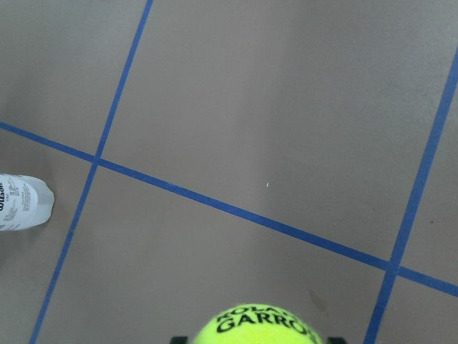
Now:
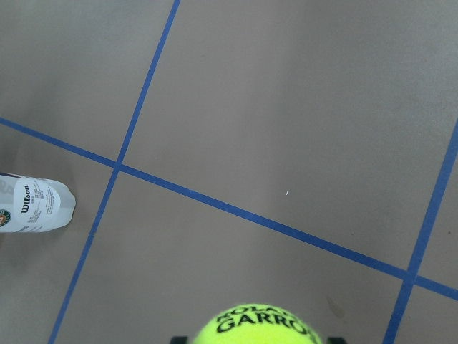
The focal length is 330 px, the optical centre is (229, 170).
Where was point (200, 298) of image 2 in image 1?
[181, 294]
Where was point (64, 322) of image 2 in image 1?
[44, 322]
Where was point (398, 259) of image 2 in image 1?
[381, 250]
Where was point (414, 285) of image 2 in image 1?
[397, 276]
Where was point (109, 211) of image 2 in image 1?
[88, 206]
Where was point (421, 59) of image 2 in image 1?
[402, 44]
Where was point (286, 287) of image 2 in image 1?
[268, 280]
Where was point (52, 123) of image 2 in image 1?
[29, 118]
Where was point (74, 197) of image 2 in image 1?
[52, 193]
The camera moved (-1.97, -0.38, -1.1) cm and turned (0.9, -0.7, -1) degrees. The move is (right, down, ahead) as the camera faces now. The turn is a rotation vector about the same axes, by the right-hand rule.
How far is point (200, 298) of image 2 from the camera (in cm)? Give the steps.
Same point in image 1: (181, 294)
Lens distortion: small
With the camera's turn undone = (181, 294) rotated by (-0.9, 0.7, 1) degrees = (183, 299)
Disparity in x = 183 - 200 = -17 px
Pixels from centre = 183 - 229 = -46 px
Depth = (focal length × move right - pixels from centre × move ahead) / disparity = (330 × (-1.97) - (-46) × (-1.1)) / (-17) = (-650.1 - 50.6) / (-17) = -700.7 / (-17) = 41.2 cm
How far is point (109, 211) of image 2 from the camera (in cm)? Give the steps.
Same point in image 1: (88, 206)
Lens distortion: small
With the camera's turn undone = (88, 206) rotated by (-0.9, 0.7, 1) degrees = (92, 209)
Disparity in x = 92 - 109 = -17 px
Pixels from centre = 92 - 229 = -137 px
Depth = (focal length × move right - pixels from centre × move ahead) / disparity = (330 × (-1.97) - (-137) × (-1.1)) / (-17) = (-650.1 - 150.7) / (-17) = -800.8 / (-17) = 47.1 cm
